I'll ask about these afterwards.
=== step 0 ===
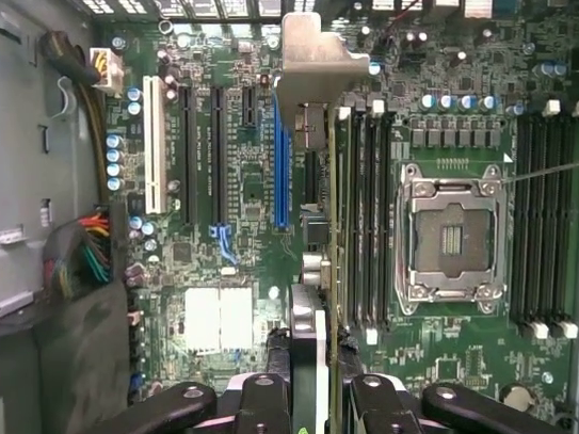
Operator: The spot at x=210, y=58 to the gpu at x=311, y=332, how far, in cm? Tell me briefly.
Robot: Around 20.8 cm.
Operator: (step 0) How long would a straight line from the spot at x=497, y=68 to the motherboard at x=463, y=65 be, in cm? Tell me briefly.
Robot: Just about 2.3 cm.
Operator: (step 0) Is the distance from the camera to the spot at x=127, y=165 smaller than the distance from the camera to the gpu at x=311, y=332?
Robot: no
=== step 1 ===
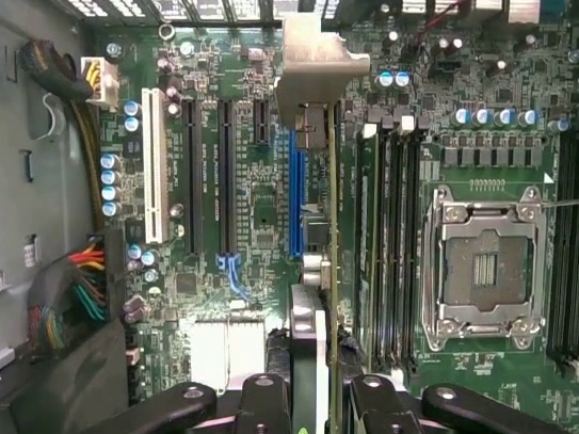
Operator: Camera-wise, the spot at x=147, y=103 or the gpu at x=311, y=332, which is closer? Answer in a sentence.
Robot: The gpu at x=311, y=332 is closer to the camera.
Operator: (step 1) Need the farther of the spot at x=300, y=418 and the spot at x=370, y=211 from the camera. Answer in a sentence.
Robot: The spot at x=370, y=211 is further away.
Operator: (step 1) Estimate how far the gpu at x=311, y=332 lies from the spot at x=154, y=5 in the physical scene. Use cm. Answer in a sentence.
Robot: The distance is about 18.5 cm.
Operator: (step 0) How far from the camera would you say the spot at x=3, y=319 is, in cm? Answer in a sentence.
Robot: The spot at x=3, y=319 sits about 17.3 cm away.
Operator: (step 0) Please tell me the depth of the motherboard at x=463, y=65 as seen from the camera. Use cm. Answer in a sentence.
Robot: The depth is 27.9 cm.
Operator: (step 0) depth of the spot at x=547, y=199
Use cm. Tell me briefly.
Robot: Around 28.1 cm.
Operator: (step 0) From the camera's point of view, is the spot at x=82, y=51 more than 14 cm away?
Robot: yes
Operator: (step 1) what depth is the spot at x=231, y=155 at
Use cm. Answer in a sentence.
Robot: That's 24.2 cm.
